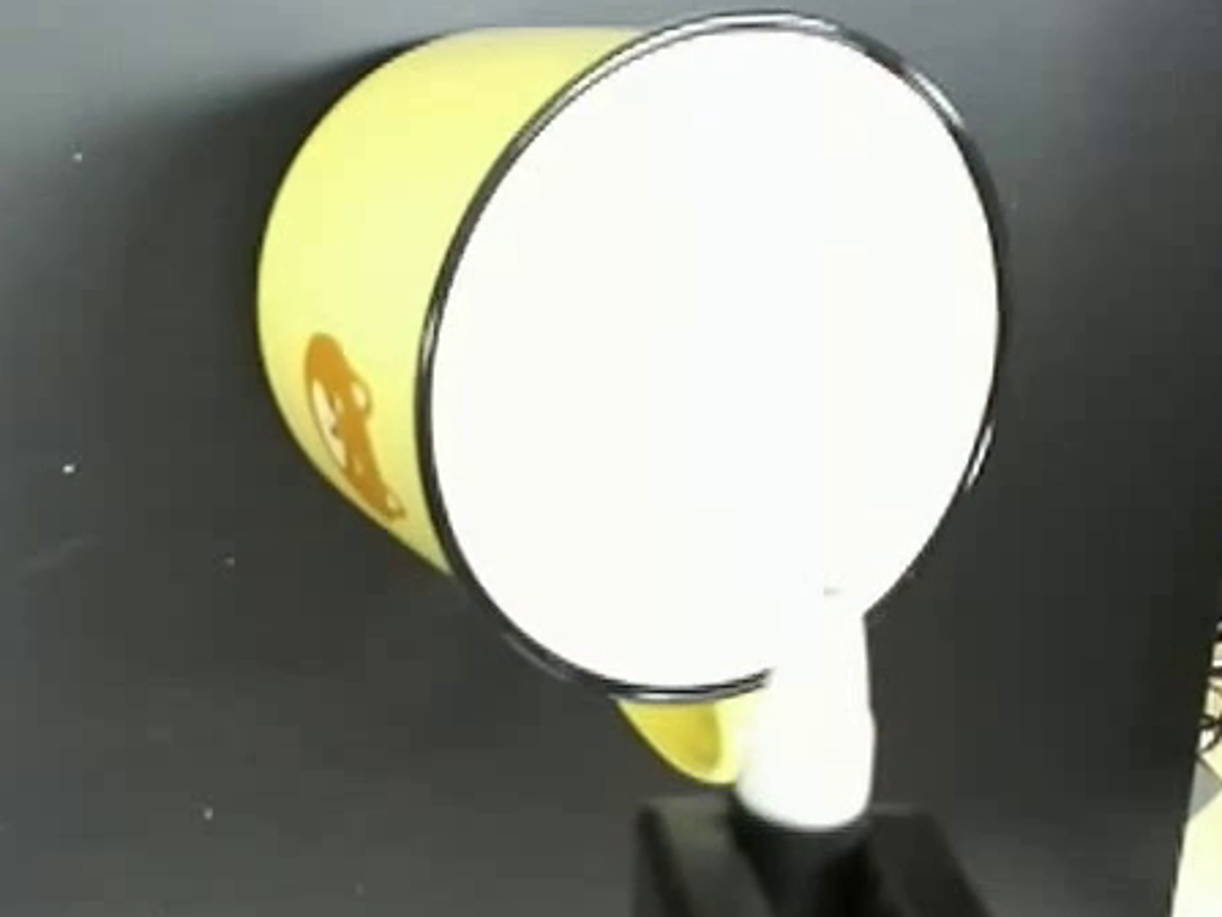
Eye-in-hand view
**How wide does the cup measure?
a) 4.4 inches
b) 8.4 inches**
a) 4.4 inches

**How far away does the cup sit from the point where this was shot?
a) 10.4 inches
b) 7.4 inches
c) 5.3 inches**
a) 10.4 inches

